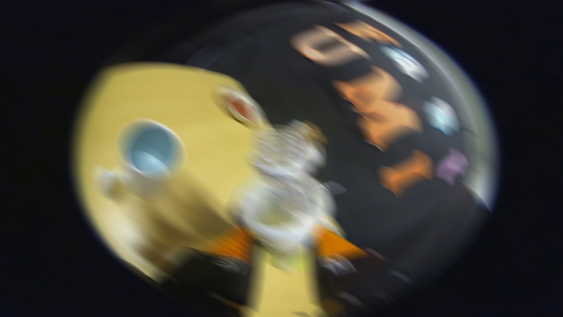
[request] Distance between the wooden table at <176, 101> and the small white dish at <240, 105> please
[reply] Just about 29.9cm.
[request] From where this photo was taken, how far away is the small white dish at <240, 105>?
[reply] That's 54.7cm.
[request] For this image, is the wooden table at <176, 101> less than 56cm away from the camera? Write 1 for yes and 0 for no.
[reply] 1
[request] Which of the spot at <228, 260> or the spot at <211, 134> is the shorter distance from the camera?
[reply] The spot at <228, 260> is the nearer one.
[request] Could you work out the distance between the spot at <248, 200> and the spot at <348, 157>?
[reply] Straight line: 63.9cm.
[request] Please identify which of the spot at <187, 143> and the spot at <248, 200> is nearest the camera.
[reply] Pretty sure it's the spot at <248, 200>.
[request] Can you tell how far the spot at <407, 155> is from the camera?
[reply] Roughly 53.7cm.
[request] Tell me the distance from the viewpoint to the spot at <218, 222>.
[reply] Roughly 25.0cm from the viewpoint.
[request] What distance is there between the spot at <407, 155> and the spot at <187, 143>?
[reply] I get 89.4cm.
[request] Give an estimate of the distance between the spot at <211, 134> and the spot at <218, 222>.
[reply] Approximately 27.1cm.
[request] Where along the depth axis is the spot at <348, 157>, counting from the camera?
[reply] Its depth is about 63.7cm.
